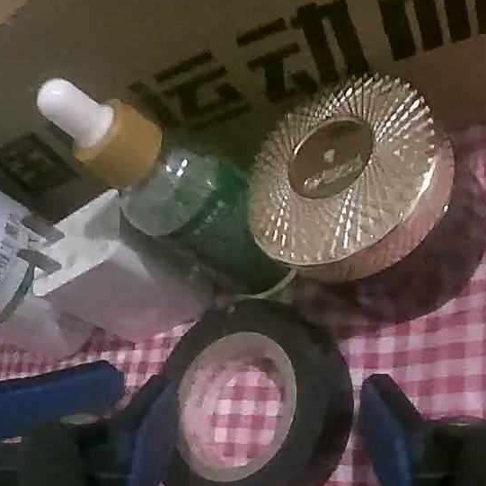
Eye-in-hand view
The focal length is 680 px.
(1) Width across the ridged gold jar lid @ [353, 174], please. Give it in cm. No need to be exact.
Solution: About 5 cm across.
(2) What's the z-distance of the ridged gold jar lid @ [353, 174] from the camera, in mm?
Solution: It's roughly 160 mm from the lens.
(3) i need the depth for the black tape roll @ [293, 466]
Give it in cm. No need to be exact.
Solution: Maybe 16 cm.
